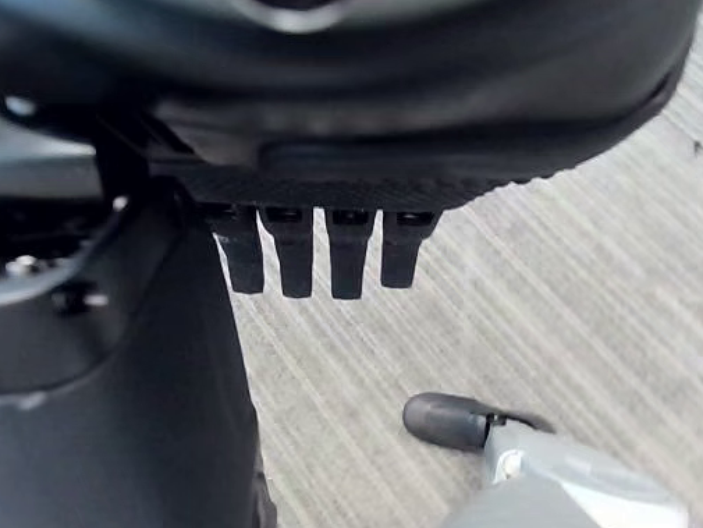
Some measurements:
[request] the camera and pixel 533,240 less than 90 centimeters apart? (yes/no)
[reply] yes
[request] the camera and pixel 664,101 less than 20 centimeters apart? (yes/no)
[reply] yes
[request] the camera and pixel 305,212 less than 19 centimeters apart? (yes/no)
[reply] yes
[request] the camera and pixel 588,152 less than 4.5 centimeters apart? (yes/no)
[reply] no
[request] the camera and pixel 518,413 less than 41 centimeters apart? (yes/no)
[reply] no
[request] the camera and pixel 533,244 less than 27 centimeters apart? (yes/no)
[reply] no
